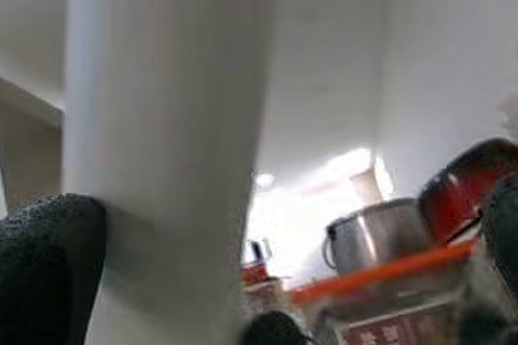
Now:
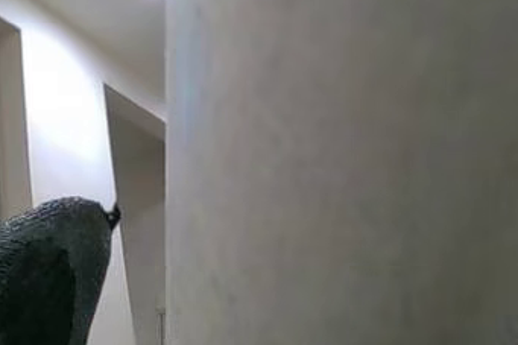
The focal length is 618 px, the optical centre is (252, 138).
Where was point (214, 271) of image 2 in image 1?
moved
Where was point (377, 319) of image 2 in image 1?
moved
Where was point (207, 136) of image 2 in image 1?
moved
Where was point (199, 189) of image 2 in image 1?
moved
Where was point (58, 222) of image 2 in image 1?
on the gripper
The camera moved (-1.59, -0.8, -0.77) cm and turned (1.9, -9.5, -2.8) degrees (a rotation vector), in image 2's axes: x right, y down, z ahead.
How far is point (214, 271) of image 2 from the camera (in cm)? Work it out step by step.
Same point in image 1: it moved, so can't triangulate
Depth: about 6.7 cm
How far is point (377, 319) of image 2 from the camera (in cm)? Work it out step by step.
Same point in image 1: it moved, so can't triangulate
Depth: about 6.1 cm
